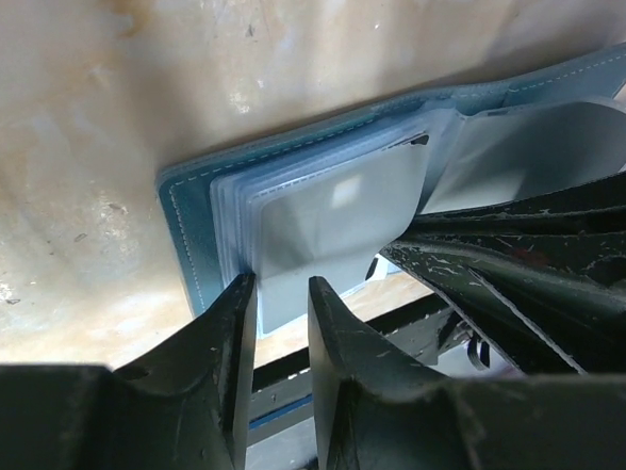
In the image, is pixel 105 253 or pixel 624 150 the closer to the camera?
pixel 105 253

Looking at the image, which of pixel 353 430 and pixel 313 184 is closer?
pixel 353 430

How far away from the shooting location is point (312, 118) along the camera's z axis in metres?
0.116

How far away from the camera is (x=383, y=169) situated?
12.9 cm

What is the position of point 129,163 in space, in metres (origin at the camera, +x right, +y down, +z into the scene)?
(-0.041, -0.016, 0.100)

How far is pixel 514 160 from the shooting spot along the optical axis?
0.162m

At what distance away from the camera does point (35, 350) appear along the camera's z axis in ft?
0.456

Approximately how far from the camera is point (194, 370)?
0.242 feet

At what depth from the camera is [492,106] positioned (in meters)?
0.140

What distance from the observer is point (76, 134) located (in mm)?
87

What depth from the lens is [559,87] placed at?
0.147 metres

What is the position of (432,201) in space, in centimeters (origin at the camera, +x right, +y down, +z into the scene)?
(4.1, -1.1, 16.2)

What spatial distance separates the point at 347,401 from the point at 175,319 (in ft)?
0.349

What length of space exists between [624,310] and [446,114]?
70mm

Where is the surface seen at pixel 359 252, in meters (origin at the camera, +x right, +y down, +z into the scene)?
(0.016, 0.006, 0.160)

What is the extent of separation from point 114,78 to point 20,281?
0.063m

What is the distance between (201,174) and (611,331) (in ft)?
0.397

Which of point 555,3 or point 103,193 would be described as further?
point 555,3

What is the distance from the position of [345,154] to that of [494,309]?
3.23 inches

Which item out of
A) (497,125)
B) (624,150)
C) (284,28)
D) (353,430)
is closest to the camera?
(353,430)

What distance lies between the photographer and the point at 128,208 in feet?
0.361

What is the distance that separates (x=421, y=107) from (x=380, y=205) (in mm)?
31

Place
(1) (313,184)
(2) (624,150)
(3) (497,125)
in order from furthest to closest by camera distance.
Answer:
(2) (624,150), (3) (497,125), (1) (313,184)
